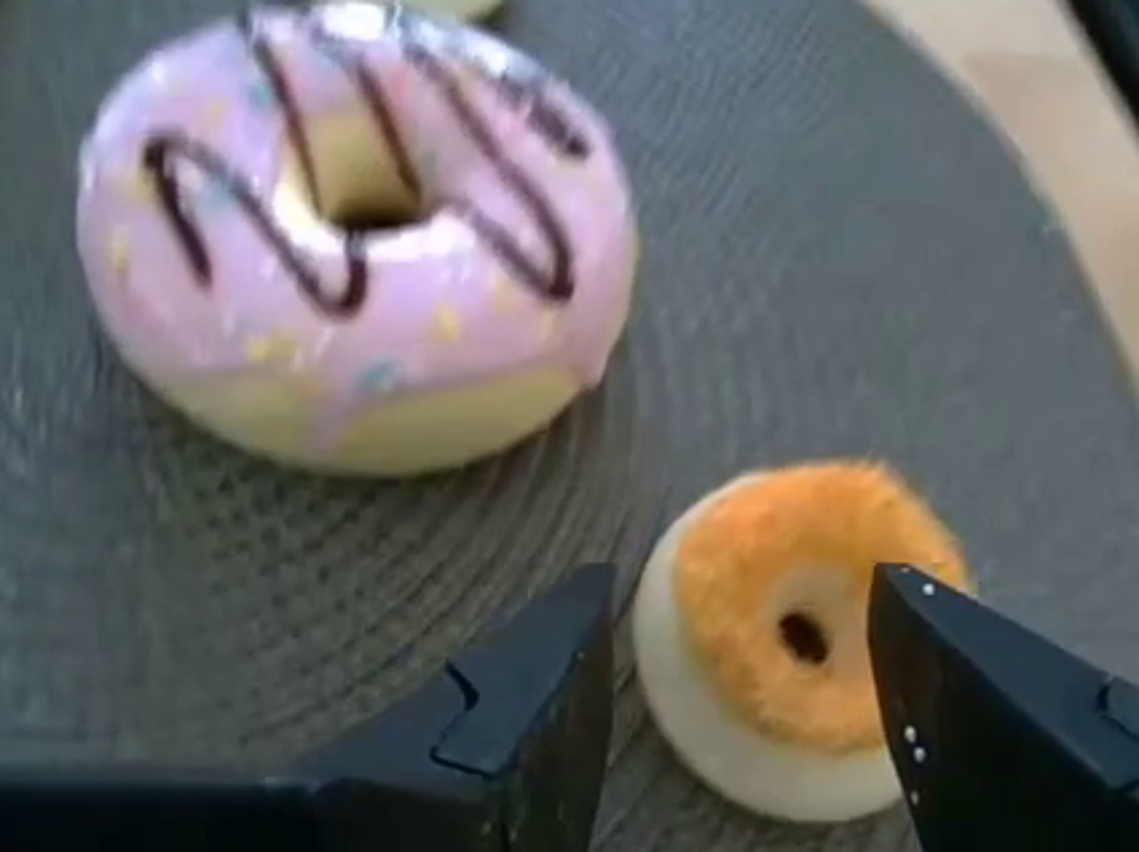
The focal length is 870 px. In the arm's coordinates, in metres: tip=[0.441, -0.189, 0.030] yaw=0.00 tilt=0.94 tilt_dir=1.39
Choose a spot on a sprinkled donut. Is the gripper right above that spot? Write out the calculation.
Sprinkled donut: at (322, 100)
Where the gripper would land: (711, 620)
Error right in the image ≈ -0.062 m
Error up in the image ≈ 0.074 m
Image right, in the arm's axes = (cos(yaw), sin(yaw)) = (cos(0.00), sin(0.00)) = (1.000, 0.000)
Image up, in the arm's axes = (-sin(yaw), cos(yaw)) = (0.000, 1.000)
Move = error right · image right + error up · image up = -0.062 · (1.000, 0.000) + 0.074 · (0.000, 1.000) = (-0.062, 0.074) m
Goal = tip + move = (0.441, -0.189) + (-0.062, 0.074) = (0.379, -0.115) m
Length of the move = √((-0.062)² + 0.074²) = 0.097 m
Lined up (within 0.02 m)? 0.097 ≥ 0.02, so no
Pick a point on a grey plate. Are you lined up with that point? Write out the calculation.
Grey plate: at (84, 590)
Where the gripper would land: (711, 620)
Error right in the image ≈ -0.083 m
Error up in the image ≈ 0.005 m
Image right, in the arm's axes = (cos(yaw), sin(yaw)) = (cos(0.00), sin(0.00)) = (1.000, 0.000)
Image up, in the arm's axes = (-sin(yaw), cos(yaw)) = (0.000, 1.000)
Move = error right · image right + error up · image up = -0.083 · (1.000, 0.000) + 0.005 · (0.000, 1.000) = (-0.083, 0.005) m
Goal = tip + move = (0.441, -0.189) + (-0.083, 0.005) = (0.358, -0.184) m
Length of the move = √((-0.083)² + 0.005²) = 0.083 m
Lined up (within 0.02 m)? 0.083 ≥ 0.02, so no
